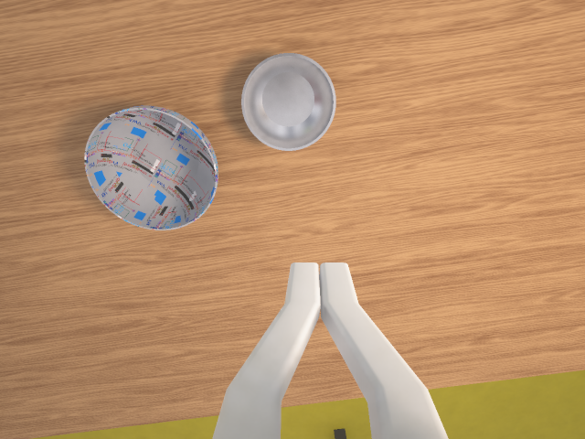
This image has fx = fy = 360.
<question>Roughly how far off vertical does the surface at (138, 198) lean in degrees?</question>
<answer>36°.</answer>
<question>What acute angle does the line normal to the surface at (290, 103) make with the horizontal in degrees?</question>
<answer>90°.</answer>
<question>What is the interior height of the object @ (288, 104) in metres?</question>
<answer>0.030 m.</answer>
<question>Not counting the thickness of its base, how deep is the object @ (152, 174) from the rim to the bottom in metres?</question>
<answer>0.060 m.</answer>
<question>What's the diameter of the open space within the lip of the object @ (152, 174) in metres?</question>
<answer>0.148 m.</answer>
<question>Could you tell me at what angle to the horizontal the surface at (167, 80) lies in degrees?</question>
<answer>0°.</answer>
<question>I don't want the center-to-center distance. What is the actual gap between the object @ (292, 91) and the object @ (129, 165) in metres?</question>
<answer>0.049 m.</answer>
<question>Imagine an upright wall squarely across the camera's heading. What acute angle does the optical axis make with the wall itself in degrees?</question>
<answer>28°.</answer>
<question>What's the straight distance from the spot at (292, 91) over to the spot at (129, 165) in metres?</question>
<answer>0.233 m.</answer>
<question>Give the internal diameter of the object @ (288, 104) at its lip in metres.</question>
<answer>0.104 m.</answer>
